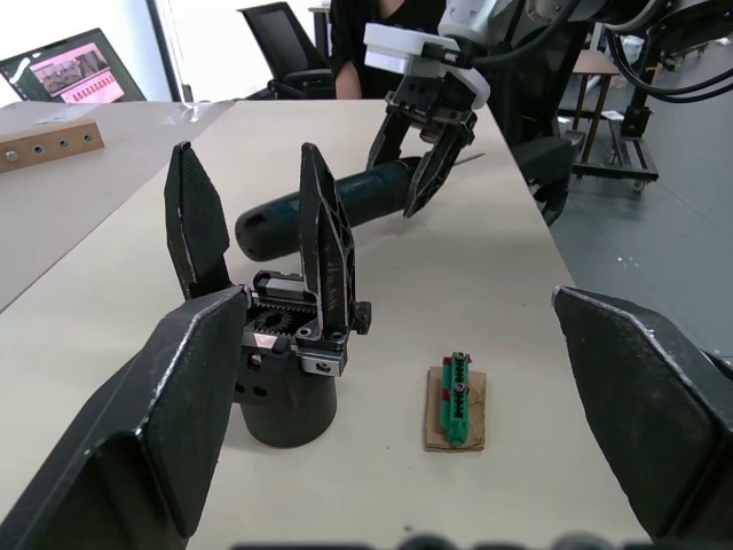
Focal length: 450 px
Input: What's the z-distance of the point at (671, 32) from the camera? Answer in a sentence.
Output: The depth is 0.312 m.
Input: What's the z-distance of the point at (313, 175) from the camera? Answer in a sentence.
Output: The depth is 0.156 m.
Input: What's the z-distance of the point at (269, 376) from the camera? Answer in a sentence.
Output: The depth is 0.179 m.
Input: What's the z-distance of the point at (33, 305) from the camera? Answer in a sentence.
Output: The depth is 0.314 m.
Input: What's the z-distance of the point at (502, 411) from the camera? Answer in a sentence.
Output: The depth is 0.229 m.
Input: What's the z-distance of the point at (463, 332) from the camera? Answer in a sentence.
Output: The depth is 0.277 m.
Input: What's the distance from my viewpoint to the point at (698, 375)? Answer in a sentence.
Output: It's roughly 0.064 m from the lens.
